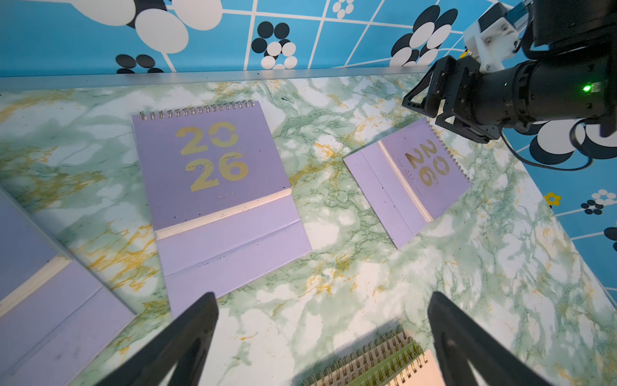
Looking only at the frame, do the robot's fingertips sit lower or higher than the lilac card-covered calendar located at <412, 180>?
Lower
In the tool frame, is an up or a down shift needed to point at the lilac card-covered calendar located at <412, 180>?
Down
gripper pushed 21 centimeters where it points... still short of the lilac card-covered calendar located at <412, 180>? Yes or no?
yes
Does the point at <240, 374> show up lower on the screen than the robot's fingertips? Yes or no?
Yes
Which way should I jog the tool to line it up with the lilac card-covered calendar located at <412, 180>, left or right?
Right!
